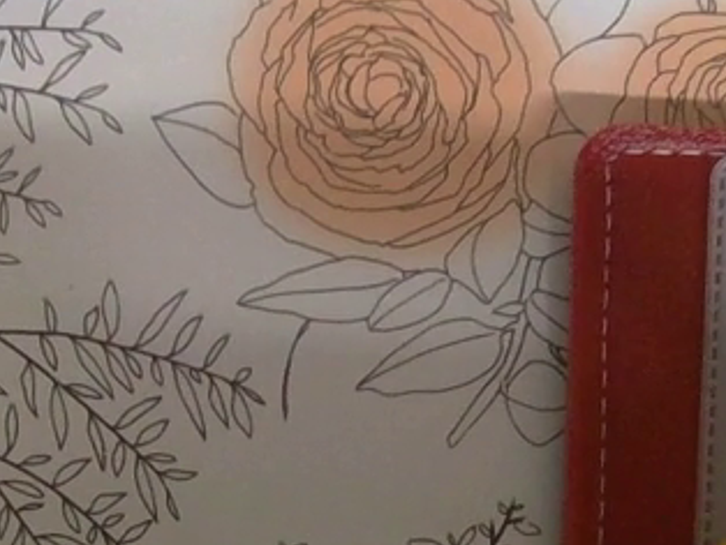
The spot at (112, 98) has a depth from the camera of 11 cm.
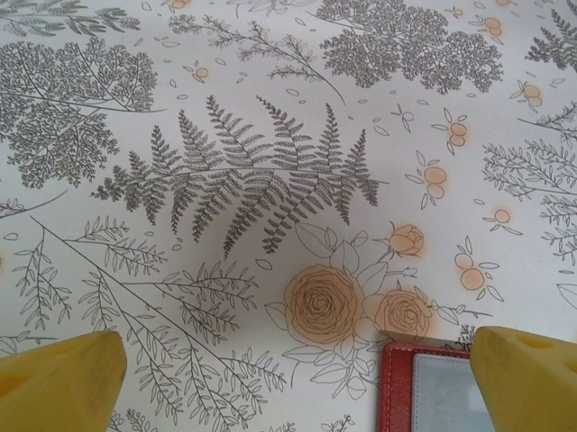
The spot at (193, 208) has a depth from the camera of 19 cm.
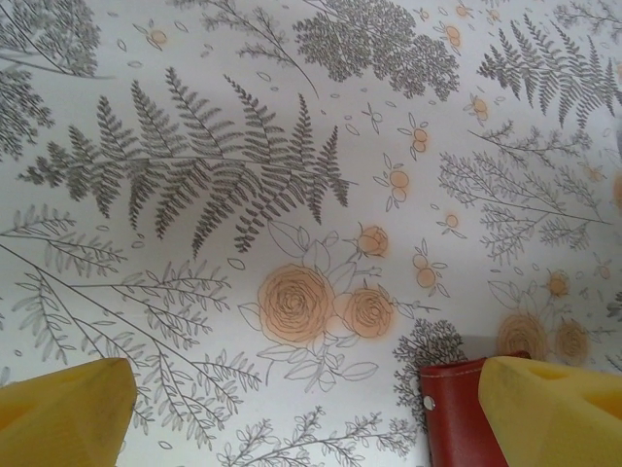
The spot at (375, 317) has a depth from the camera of 21 cm.
